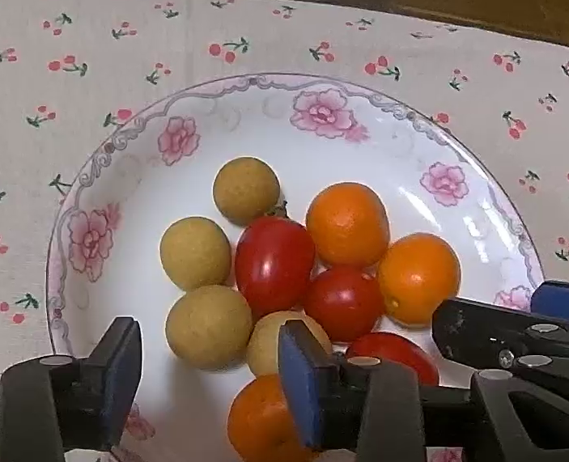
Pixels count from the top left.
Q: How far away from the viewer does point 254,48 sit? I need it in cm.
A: 30.2 cm
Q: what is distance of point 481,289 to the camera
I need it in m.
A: 0.246 m
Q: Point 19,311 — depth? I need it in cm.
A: 21.6 cm
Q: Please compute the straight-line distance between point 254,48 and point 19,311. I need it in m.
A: 0.175 m
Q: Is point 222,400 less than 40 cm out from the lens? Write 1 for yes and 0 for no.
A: 1
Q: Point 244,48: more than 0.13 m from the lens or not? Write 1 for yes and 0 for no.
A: 1
